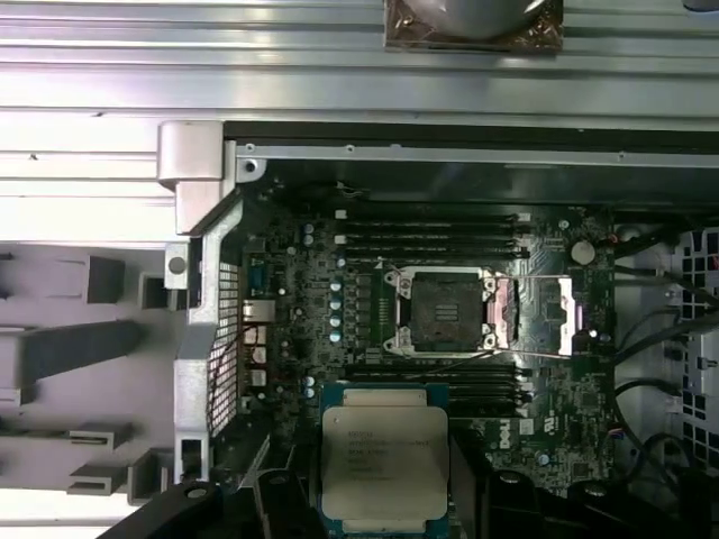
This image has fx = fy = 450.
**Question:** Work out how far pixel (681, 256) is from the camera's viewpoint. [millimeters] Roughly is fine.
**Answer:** The camera is 381 millimeters from pixel (681, 256).

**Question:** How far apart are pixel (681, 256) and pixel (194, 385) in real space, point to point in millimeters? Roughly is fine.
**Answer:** Somewhere around 401 millimeters.

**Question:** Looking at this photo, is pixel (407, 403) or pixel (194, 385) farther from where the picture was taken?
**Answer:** Pixel (194, 385) is farther.

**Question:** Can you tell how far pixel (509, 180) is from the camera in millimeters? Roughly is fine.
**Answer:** Approximately 301 millimeters.

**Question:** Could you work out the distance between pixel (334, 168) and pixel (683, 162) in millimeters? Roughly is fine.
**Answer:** approx 183 millimeters

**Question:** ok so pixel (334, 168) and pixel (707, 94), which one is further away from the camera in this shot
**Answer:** Farther: pixel (707, 94)

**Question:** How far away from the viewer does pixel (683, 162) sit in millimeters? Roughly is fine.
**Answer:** Close to 226 millimeters.

